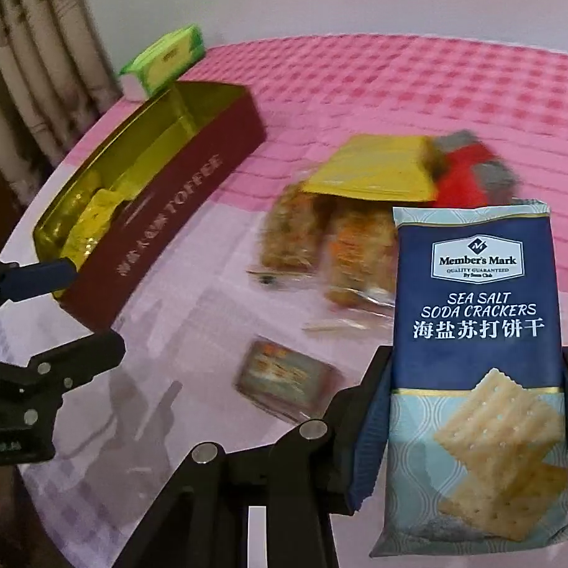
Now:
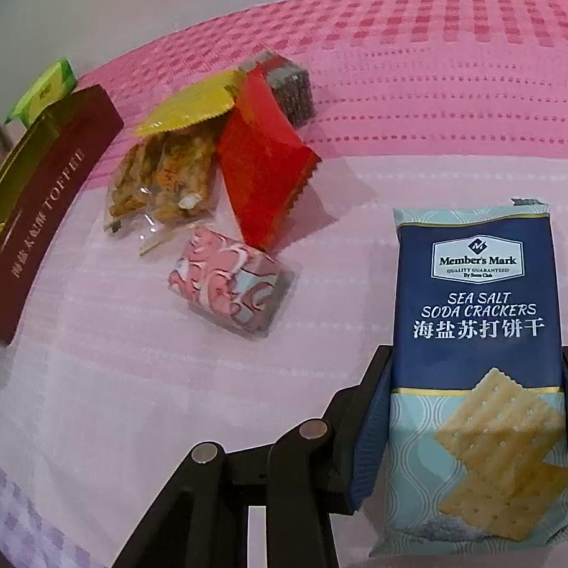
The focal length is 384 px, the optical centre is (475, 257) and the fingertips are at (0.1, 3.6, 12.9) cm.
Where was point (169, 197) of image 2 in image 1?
[349, 280]
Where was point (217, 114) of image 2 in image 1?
[411, 197]
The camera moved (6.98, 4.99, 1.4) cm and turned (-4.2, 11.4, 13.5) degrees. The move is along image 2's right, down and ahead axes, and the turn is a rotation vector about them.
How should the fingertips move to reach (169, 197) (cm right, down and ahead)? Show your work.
Match in image 1: (349, 280)
Lens distortion: too large to triangulate
Depth by eye ≈ 15.9 cm
Right of the camera ≈ -16.7 cm
Down from the camera ≈ -3.3 cm
Offset = (right, down, depth) − fingertips = (-16.7, -3.3, 15.9) − (0.1, 3.6, 12.9) = (-16.8, -6.9, 3.0) cm
Would closing now pinch that exact spot? no
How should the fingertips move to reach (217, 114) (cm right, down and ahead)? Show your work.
Match in image 1: (411, 197)
Lens distortion: too large to triangulate
Depth by eye ≈ 17.3 cm
Right of the camera ≈ -14.8 cm
Down from the camera ≈ -8.2 cm
Offset = (right, down, depth) − fingertips = (-14.8, -8.2, 17.3) − (0.1, 3.6, 12.9) = (-14.9, -11.8, 4.4) cm
Would closing now pinch that exact spot? no
